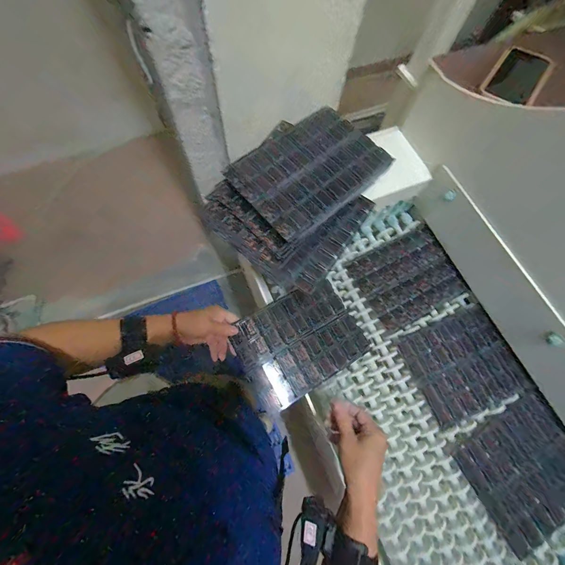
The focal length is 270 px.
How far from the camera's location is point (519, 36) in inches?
22.14

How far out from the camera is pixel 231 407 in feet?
1.504

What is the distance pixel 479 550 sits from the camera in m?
0.440

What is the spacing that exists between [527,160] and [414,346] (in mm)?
443

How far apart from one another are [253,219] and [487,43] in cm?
65.3

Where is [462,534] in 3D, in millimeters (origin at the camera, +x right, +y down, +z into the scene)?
(298, 417, 446)

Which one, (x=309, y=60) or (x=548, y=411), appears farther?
(x=309, y=60)

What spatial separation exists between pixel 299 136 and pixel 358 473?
1.730ft

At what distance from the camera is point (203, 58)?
55.8 centimetres

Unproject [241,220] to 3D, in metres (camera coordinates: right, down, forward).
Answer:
(-0.071, -0.108, 0.467)

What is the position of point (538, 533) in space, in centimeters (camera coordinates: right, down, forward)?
(42.2, 41.4, 44.5)

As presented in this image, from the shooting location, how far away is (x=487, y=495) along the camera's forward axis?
1.496 ft

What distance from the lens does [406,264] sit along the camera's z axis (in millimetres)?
596

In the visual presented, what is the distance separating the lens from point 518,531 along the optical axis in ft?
1.461

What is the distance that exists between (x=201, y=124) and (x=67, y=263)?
105.5cm

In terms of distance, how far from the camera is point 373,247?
0.608m

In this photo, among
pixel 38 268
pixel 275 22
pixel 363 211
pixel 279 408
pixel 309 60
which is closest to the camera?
pixel 279 408

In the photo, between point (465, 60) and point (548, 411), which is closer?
point (548, 411)

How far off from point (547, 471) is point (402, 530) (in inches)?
11.03

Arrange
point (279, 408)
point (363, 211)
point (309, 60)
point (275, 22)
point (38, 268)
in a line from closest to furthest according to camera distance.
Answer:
point (279, 408) → point (363, 211) → point (275, 22) → point (309, 60) → point (38, 268)

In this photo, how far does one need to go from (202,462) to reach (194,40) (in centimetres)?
75.7

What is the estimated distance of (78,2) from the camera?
430mm
